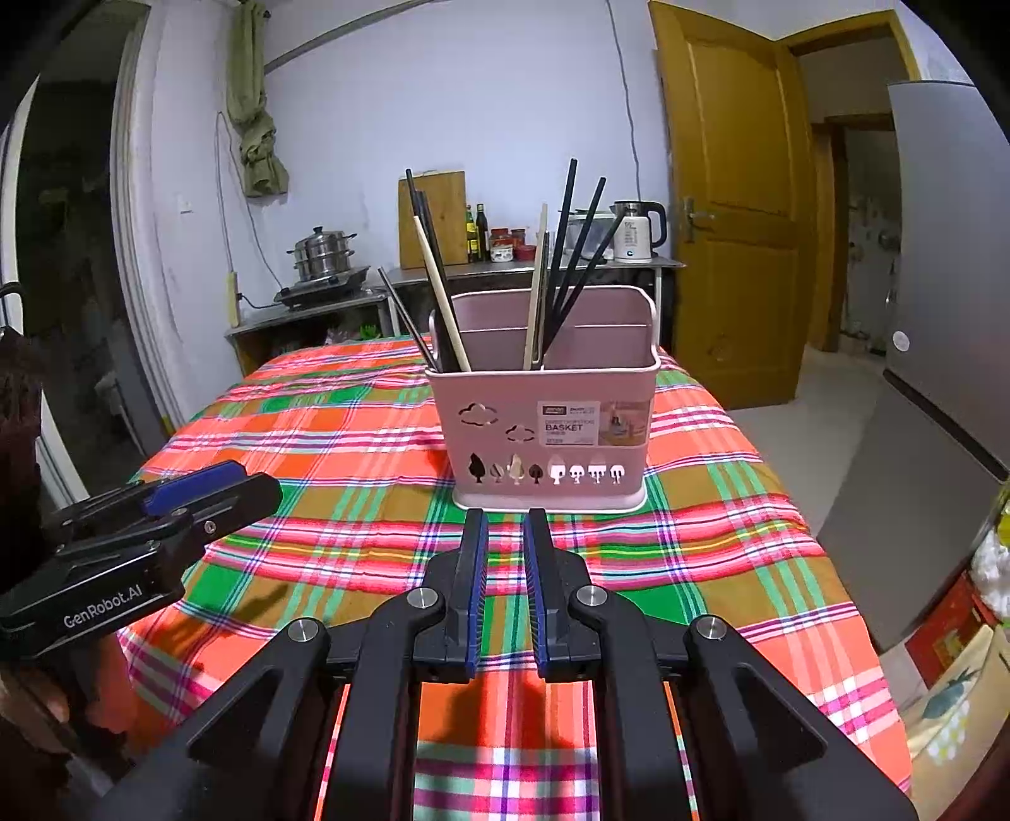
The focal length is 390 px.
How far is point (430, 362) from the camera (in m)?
0.251
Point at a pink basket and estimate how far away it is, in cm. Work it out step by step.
Location: (559, 437)
Opposite edges: (435, 399), (653, 399)
Size in pixels = 653 - 435 = 218 px
Physical size ≈ 13.5 cm
Distance = focal length × physical size / size in pixels = 390 × 13.5 / 218 = 24.2 cm
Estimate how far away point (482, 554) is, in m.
0.095
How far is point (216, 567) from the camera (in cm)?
23.9
